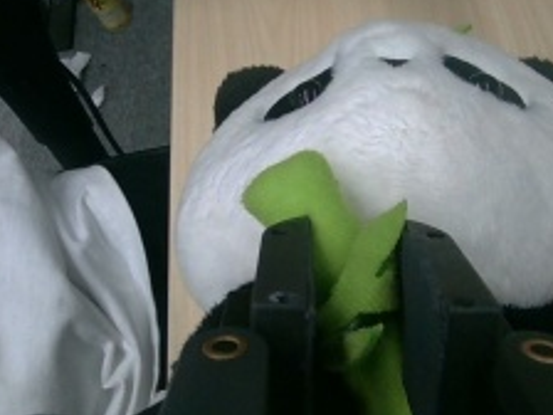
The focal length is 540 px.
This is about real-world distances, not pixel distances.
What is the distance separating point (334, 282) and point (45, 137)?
1.760 ft

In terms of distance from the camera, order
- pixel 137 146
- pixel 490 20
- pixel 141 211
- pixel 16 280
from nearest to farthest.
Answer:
pixel 490 20
pixel 16 280
pixel 141 211
pixel 137 146

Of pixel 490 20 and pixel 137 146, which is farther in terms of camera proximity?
pixel 137 146

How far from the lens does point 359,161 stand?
0.320 ft

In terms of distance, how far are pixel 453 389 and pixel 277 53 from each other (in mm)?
291

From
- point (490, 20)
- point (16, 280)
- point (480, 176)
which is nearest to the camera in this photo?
point (480, 176)

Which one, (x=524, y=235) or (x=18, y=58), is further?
(x=18, y=58)

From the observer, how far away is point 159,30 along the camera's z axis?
1.254 m

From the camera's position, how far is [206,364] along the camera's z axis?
6.3 cm

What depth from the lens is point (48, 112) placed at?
517mm

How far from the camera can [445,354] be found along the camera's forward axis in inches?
2.65

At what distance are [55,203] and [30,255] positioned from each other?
0.058 m

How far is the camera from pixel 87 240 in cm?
38.8

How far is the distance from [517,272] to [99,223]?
0.352 metres

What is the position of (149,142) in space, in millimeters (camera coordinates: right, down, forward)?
(-268, -138, 1152)

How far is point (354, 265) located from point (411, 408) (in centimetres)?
2.5

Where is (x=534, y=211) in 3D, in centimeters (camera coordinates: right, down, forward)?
(4.7, 0.1, 9.6)

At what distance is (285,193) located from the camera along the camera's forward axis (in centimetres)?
9.8

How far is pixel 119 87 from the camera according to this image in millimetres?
1221

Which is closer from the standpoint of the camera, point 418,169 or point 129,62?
point 418,169

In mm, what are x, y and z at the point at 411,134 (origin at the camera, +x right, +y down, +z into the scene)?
(24, -13, 95)

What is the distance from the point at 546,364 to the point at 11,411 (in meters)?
0.333

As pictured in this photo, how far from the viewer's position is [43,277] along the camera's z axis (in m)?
0.349
